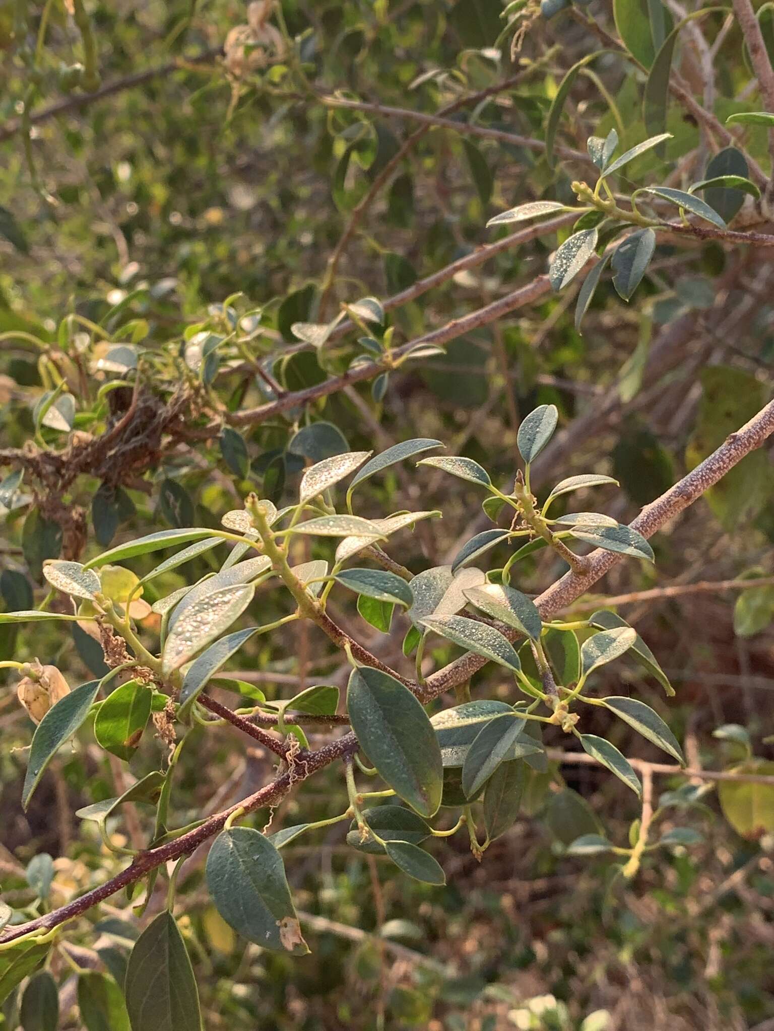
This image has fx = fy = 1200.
The small green leaflet at (396,737) appears at a camera distance of 11 in.
The range from the camera to the spot at (416,769) is 11 in.
From the viewpoint of this photo, the spot at (516,607) is 12 in away.
